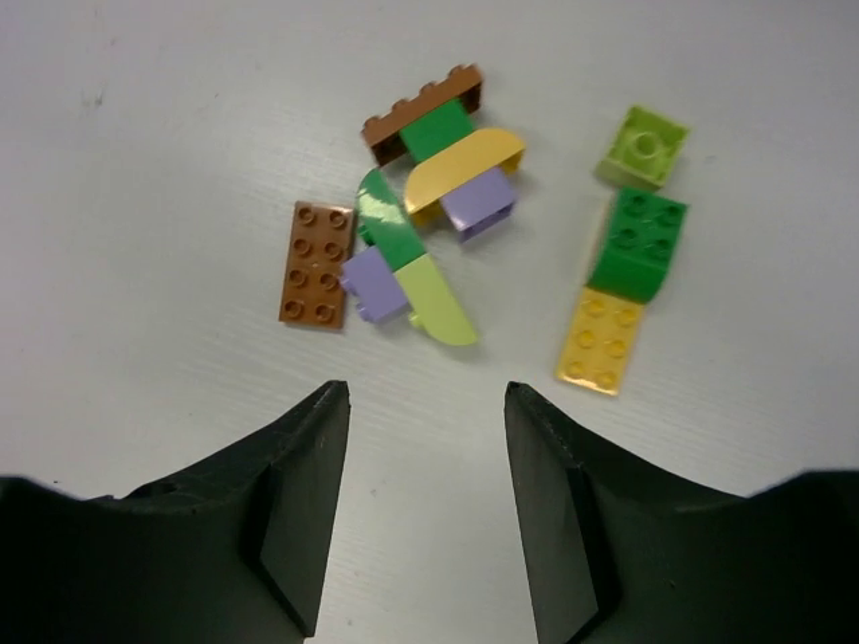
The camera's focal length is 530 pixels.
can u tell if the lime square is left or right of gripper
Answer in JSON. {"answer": "right"}
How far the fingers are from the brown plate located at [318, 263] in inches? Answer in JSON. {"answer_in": 5.5}
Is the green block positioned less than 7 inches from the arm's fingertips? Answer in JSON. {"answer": true}
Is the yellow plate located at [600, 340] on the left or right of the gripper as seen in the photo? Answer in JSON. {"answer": "right"}
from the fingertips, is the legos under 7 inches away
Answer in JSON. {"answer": true}
